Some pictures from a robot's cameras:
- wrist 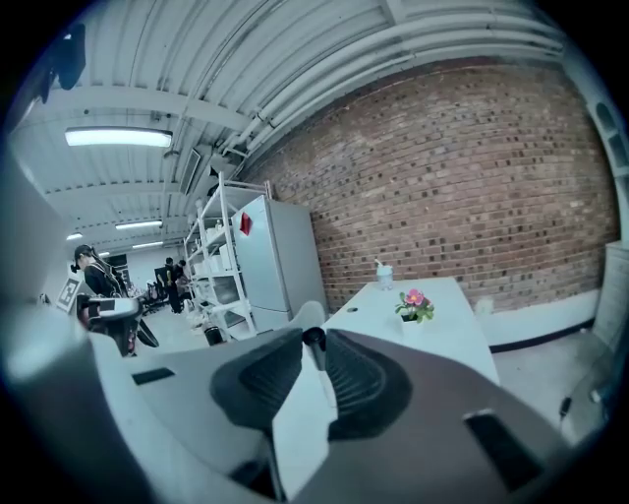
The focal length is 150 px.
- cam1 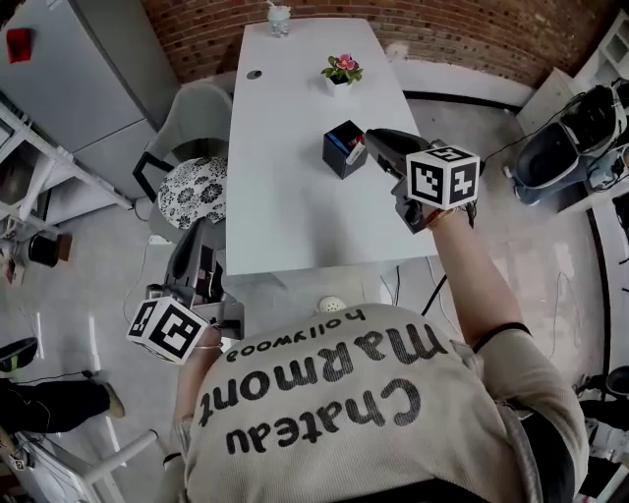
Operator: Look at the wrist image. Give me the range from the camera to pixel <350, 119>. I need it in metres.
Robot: 1.11 metres
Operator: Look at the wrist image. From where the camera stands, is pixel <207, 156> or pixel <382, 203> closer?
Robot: pixel <382, 203>
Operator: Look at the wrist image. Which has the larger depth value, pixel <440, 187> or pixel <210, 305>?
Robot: pixel <210, 305>
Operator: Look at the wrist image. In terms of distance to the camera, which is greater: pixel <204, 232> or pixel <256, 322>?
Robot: pixel <204, 232>
